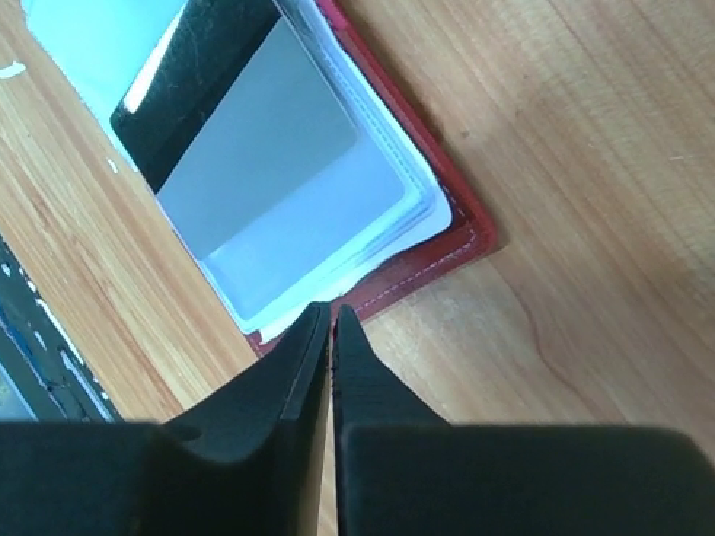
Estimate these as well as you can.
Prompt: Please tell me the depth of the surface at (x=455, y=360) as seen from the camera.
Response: 16.4 centimeters

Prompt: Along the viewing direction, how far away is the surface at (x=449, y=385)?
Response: 16.9 centimeters

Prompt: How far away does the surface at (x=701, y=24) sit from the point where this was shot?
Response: 9.8 centimeters

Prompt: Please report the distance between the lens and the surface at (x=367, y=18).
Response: 13.6 centimeters

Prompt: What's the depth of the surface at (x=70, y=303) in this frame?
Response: 31.0 centimeters

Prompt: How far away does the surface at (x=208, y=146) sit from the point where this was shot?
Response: 17.2 centimeters

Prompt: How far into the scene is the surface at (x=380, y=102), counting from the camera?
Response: 13.5 centimeters

